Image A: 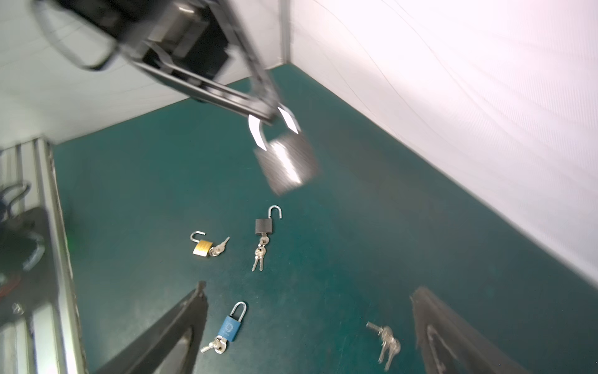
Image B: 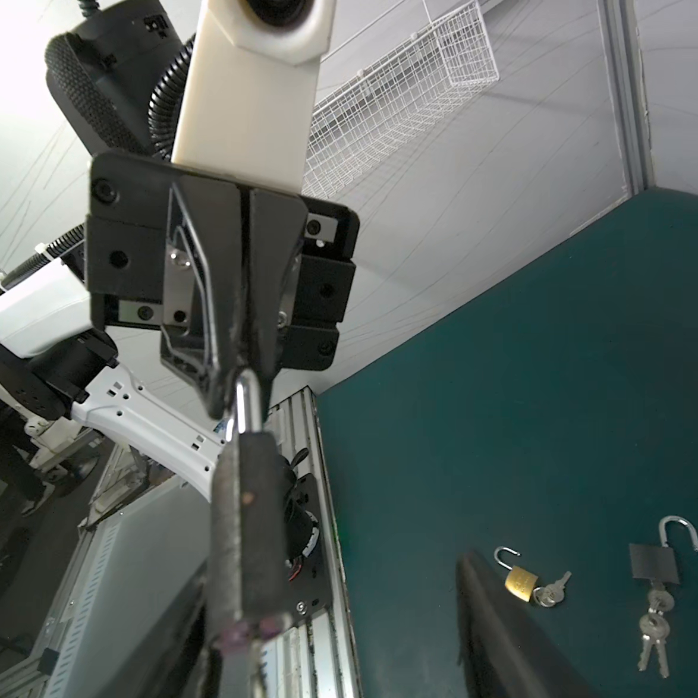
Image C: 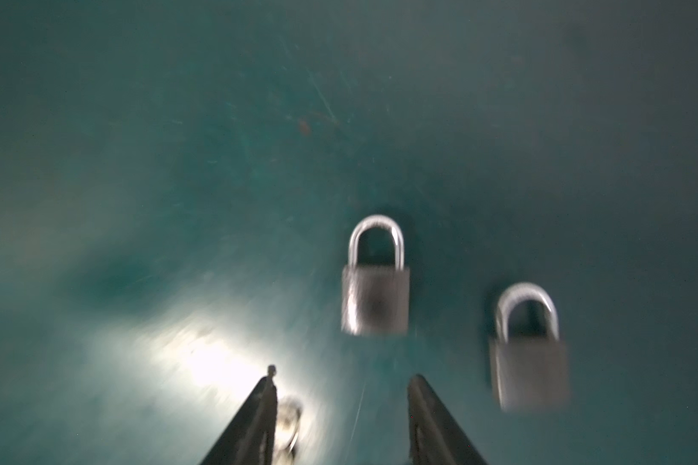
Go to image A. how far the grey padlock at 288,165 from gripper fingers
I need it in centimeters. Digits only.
6.5
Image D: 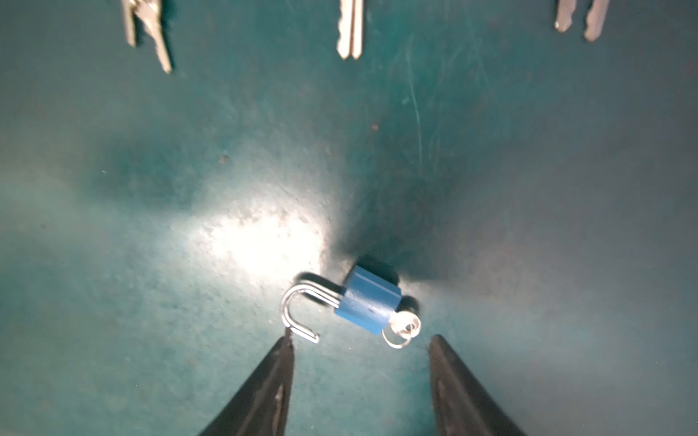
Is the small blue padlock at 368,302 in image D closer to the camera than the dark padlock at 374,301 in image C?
yes
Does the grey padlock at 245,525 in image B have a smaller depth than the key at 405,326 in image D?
yes
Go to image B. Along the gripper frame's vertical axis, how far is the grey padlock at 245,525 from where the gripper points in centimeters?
3.4 up
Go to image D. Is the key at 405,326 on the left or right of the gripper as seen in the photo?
right
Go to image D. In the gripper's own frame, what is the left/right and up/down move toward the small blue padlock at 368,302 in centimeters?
0.4 to the right, then 0.2 up
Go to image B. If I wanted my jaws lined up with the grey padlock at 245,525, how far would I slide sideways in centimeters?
1.5 to the left
